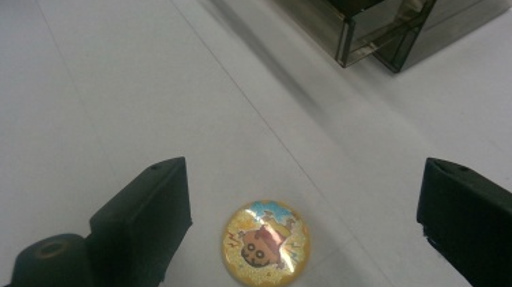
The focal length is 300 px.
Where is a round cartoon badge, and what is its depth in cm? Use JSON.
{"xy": [266, 235], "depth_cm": 14.8}
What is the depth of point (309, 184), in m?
0.168
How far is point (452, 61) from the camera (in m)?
0.213
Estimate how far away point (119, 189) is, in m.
0.165
